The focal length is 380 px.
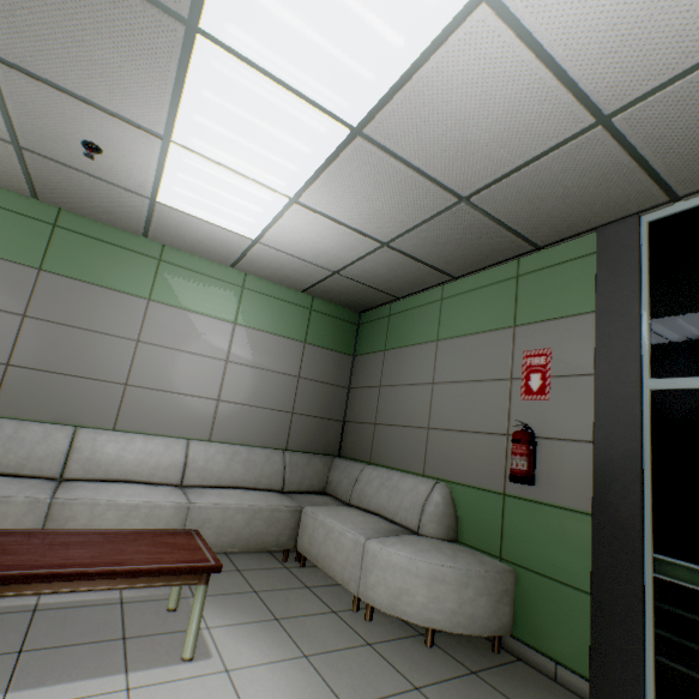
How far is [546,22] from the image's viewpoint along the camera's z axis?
5.60 feet

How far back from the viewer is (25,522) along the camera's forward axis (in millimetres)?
3019

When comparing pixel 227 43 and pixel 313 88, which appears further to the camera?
pixel 313 88

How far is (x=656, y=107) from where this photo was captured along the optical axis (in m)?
2.00

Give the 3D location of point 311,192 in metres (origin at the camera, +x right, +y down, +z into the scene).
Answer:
(-0.31, -1.28, 3.18)

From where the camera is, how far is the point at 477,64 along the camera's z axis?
6.35ft

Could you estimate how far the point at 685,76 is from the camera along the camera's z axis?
184 cm

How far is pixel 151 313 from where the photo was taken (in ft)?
14.7

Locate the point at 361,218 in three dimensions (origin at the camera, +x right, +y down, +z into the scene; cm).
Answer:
(11, -116, 344)

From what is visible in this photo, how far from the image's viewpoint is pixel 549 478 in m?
2.91

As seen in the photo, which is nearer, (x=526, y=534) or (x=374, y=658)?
(x=374, y=658)

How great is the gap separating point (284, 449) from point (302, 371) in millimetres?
1080

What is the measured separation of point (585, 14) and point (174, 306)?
14.3 ft

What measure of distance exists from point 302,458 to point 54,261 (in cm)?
353

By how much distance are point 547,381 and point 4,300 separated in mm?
5086

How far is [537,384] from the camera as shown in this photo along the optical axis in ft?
10.5

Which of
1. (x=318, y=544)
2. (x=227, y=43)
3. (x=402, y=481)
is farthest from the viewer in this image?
(x=402, y=481)

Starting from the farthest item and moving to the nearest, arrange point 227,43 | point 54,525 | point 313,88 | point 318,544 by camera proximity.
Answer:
point 318,544, point 54,525, point 313,88, point 227,43

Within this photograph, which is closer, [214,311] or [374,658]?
[374,658]

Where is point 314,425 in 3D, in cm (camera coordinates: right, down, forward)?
(-48, 107, 538)

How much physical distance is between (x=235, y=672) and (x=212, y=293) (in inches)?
152

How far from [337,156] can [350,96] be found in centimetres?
52

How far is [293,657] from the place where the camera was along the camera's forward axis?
2.38 meters
